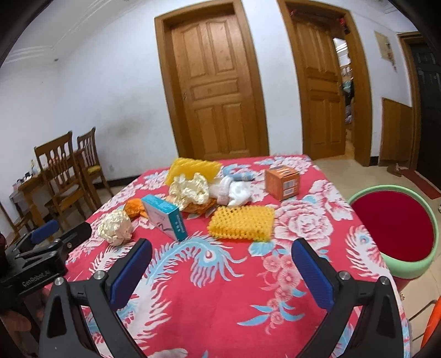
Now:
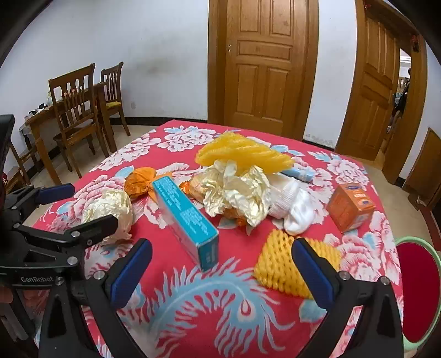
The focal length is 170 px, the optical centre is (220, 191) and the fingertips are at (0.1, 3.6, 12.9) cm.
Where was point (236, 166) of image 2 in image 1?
[184, 175]
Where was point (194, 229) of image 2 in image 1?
[165, 208]
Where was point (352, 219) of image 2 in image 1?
[280, 187]
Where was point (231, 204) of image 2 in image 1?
[186, 197]
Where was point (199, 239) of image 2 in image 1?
[168, 211]
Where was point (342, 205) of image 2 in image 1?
[271, 181]
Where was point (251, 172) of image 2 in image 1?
[194, 177]
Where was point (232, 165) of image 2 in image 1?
[182, 175]
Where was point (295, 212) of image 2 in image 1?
[231, 194]
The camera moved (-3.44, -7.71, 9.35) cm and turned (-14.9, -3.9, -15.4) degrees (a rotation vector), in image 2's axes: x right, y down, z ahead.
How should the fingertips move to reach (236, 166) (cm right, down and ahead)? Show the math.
Same point in image 1: (184, 175)
Lens distortion: small
Corrected for the turn = (184, 175) rotated by (14.9, 3.9, 15.4) degrees = (206, 121)
Parallax in y = 121 - 166 = -45 px
Pixels from centre = 121 - 191 = -70 px
Depth = (focal length * move down - pixels from centre * move ahead) / parallax = (170 * (-7.71) - (-70) * 9.35) / (-45) = (-1310.7 - (-654.5)) / (-45) = -656.2 / (-45) = 14.6 cm
Right of the camera = (x - centre x) * depth / focal length = (236 - 220) * 14.6 / 170 = 1.4 cm
Down from the camera = (y - centre y) * depth / focal length = (166 - 191) * 14.6 / 170 = -2.1 cm
From the fingertips = (right, down, depth) - fingertips = (1.4, -2.1, 14.6) - (0.1, 3.6, 12.9) = (1.3, -5.7, 1.7) cm
Between the fingers? no
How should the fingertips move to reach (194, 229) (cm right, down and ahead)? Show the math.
Same point in image 1: (165, 208)
Lens distortion: small
Corrected for the turn = (165, 208) rotated by (14.9, 3.9, 15.4) degrees = (180, 150)
Parallax in y = 150 - 229 = -79 px
Pixels from centre = 150 - 191 = -41 px
Depth = (focal length * move down - pixels from centre * move ahead) / parallax = (170 * (-7.71) - (-41) * 9.35) / (-79) = (-1310.7 - (-383.35)) / (-79) = -927.35 / (-79) = 11.7 cm
Right of the camera = (x - centre x) * depth / focal length = (194 - 220) * 11.7 / 170 = -1.8 cm
Down from the camera = (y - centre y) * depth / focal length = (229 - 191) * 11.7 / 170 = 2.6 cm
From the fingertips = (right, down, depth) - fingertips = (-1.8, 2.6, 11.7) - (0.1, 3.6, 12.9) = (-1.9, -1.0, -1.2) cm
Between the fingers? maybe
